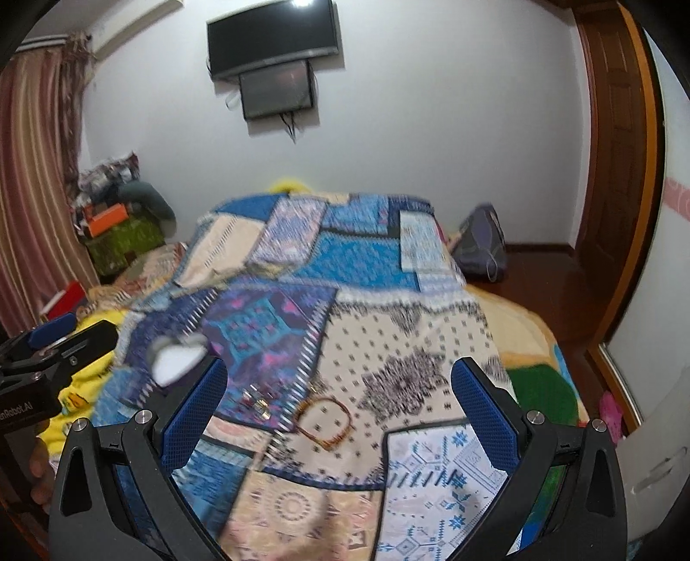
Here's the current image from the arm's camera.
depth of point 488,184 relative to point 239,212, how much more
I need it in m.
0.57 metres.

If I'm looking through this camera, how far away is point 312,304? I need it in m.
0.39 metres.

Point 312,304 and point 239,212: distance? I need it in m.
0.55 metres.

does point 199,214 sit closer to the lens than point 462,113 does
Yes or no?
No.

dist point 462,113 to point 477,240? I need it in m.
0.73 metres.

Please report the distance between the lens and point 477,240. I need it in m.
1.30 metres.

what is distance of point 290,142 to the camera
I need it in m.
1.32 metres.

